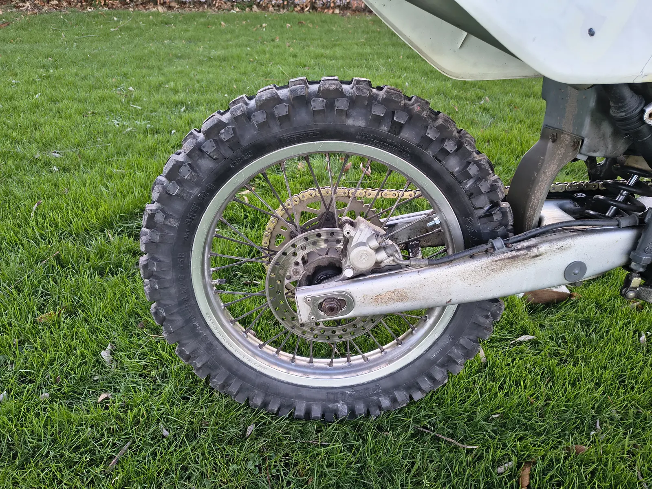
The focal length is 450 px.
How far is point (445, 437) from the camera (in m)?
0.89
